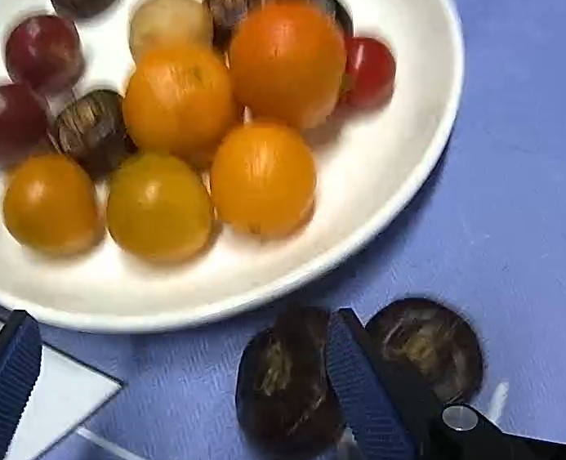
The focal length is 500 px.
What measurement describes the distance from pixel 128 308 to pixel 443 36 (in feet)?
0.506

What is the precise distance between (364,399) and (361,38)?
0.453 ft

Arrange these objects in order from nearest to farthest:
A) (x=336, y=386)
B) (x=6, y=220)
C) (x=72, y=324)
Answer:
(x=336, y=386) → (x=72, y=324) → (x=6, y=220)

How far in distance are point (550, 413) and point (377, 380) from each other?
93 millimetres

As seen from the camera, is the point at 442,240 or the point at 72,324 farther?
the point at 442,240

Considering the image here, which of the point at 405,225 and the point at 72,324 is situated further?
the point at 405,225

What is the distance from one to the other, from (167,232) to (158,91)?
0.163 feet

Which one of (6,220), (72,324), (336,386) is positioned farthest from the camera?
(6,220)

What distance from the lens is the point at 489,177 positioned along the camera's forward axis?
18.4 cm

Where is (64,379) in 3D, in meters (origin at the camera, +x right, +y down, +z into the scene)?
(-0.079, 0.057, 0.168)

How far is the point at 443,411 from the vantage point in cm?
8.3

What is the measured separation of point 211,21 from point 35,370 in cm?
15.5

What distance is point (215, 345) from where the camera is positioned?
0.557 ft

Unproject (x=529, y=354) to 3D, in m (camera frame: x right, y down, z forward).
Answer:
(0.085, 0.042, 0.153)

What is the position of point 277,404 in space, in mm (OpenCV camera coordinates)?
(0, 49, 135)

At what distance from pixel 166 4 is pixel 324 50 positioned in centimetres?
7.9

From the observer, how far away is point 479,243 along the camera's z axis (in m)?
0.173

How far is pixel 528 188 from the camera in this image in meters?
0.180

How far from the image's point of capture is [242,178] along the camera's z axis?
0.158 metres

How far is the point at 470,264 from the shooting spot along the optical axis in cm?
17.1

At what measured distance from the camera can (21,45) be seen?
197 mm

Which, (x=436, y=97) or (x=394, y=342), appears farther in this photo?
(x=436, y=97)

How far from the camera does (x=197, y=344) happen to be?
6.72 inches
